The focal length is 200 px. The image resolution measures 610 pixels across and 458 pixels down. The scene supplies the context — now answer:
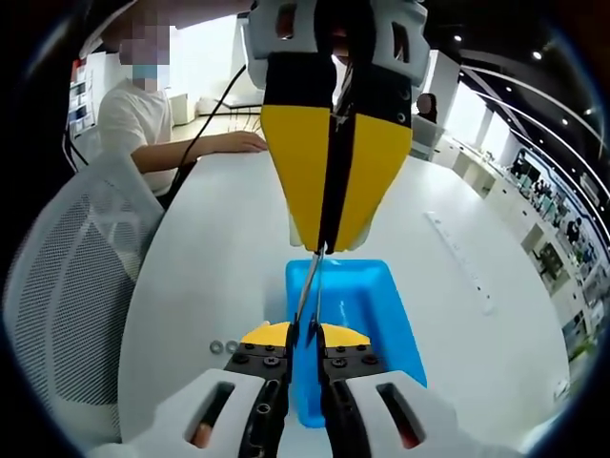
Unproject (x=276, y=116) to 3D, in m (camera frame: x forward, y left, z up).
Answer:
(0.052, 0.009, 0.034)

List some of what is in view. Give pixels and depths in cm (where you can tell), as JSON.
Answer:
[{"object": "mesh chair", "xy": [87, 277]}, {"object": "blue container", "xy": [357, 316], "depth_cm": 22.9}]

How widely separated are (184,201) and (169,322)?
239mm

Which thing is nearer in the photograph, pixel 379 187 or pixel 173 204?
pixel 379 187

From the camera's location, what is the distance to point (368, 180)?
0.06 m

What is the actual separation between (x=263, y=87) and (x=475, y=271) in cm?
48.7

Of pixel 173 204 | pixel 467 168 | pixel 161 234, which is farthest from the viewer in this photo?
pixel 467 168

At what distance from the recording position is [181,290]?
0.21 m

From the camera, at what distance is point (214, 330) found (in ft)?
0.62

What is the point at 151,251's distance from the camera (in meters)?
0.24

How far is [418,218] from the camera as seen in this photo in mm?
420

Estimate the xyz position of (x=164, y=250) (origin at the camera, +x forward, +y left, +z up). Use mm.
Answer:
(248, 215, -26)

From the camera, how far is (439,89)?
2546mm

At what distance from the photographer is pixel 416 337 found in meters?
0.21

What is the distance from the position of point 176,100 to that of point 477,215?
4.23 meters

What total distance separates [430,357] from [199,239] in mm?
372

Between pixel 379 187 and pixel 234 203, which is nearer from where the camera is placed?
pixel 379 187

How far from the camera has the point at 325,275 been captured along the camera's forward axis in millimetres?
229
